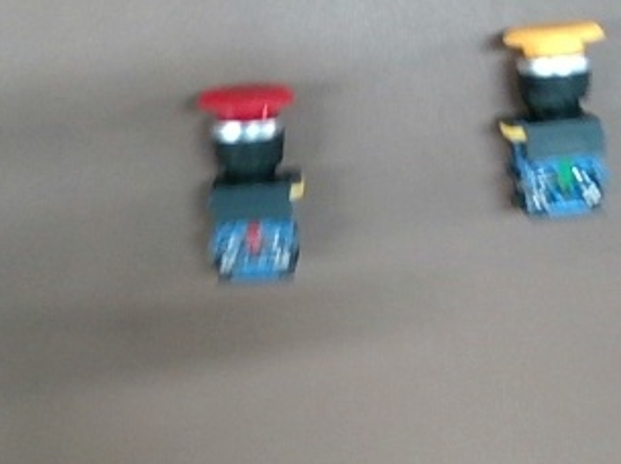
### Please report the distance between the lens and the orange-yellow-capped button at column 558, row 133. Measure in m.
0.312 m

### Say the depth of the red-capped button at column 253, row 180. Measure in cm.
32.3 cm

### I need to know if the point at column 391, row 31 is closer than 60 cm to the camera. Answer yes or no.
yes

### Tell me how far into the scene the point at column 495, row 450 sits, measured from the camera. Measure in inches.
14.8 in

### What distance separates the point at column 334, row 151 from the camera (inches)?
13.4 in

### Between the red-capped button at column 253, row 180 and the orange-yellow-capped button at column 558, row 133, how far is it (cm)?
12.5 cm

